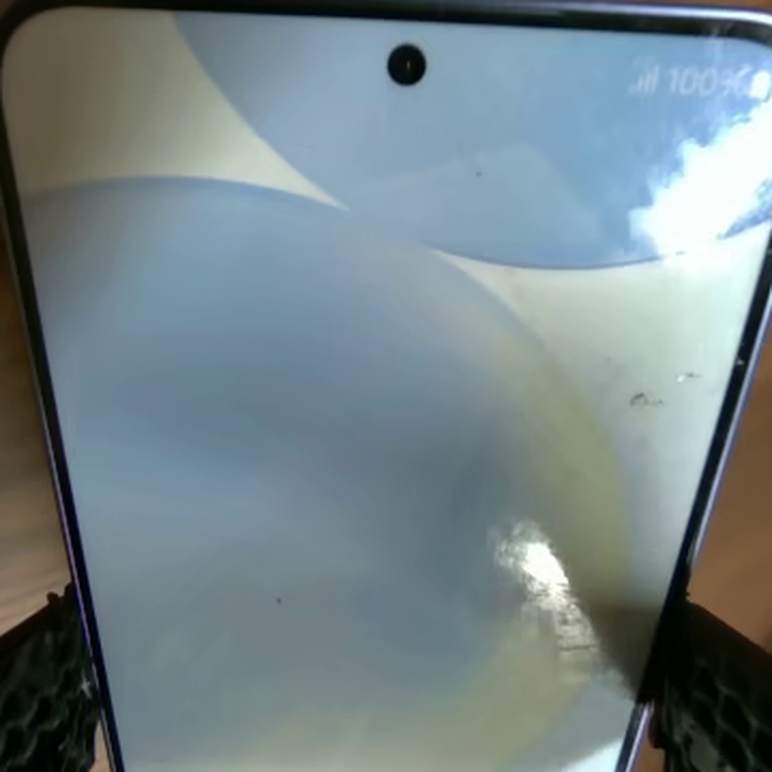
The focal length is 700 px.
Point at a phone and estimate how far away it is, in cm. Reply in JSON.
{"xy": [399, 224], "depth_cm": 6.6}
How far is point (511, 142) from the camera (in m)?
0.063
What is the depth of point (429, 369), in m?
0.071
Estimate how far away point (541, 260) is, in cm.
6.7
